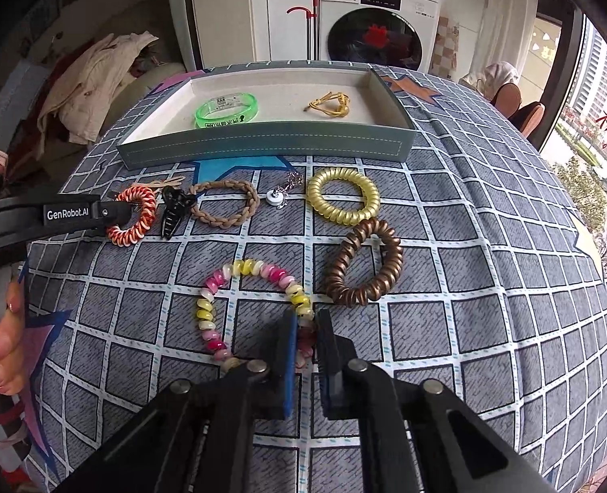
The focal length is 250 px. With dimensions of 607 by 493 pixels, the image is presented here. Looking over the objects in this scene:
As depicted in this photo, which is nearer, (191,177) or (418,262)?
(418,262)

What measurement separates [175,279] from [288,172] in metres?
0.120

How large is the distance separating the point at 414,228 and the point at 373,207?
33 mm

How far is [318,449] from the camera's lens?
8.8 centimetres

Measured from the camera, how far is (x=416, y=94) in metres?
0.328

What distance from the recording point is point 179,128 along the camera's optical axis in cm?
25.3

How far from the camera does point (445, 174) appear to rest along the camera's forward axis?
0.624 feet

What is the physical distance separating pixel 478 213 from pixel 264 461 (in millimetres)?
234

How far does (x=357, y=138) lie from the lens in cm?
19.0

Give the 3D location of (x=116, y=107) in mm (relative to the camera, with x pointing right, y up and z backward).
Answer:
(-769, 586, -676)

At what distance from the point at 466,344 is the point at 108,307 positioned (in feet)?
0.769

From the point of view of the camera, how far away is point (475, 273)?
13.8 cm

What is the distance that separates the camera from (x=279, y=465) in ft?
0.270

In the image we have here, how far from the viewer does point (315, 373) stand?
0.363 ft

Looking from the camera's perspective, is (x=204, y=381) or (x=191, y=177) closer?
(x=204, y=381)

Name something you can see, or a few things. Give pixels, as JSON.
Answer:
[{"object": "pink-yellow coil tie", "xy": [251, 303]}]

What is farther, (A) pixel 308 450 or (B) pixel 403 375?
(B) pixel 403 375

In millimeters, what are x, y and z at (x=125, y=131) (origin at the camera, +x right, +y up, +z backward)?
(-284, 189, -289)
